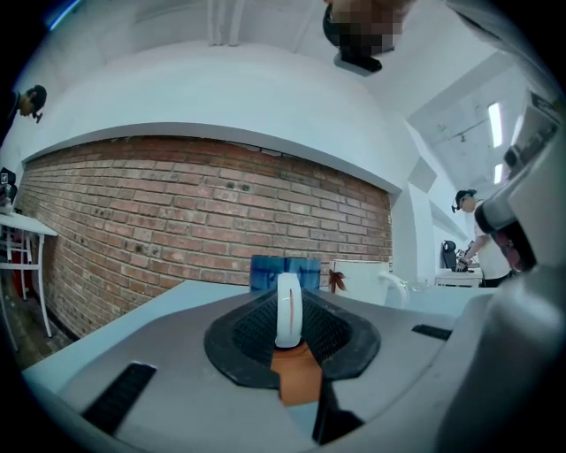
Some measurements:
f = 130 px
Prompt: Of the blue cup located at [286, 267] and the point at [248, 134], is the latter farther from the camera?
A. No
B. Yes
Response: B.

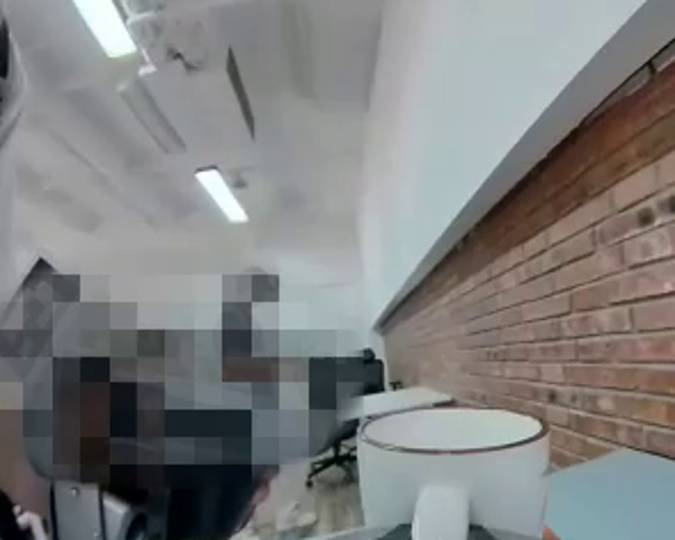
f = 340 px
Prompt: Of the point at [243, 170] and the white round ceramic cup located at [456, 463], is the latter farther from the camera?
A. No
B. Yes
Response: A.

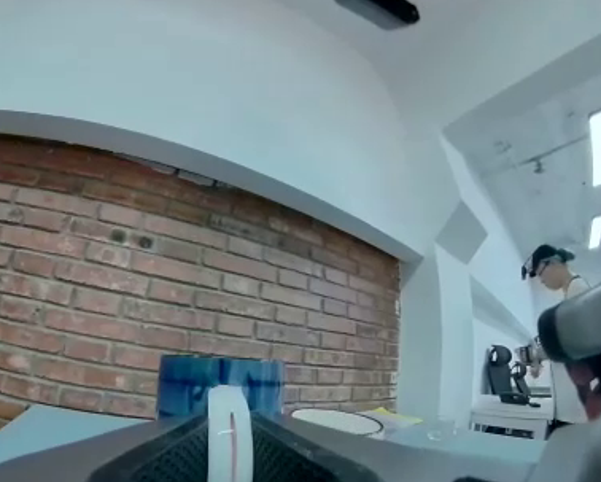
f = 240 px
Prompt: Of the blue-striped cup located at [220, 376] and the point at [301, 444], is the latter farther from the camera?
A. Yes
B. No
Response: B.

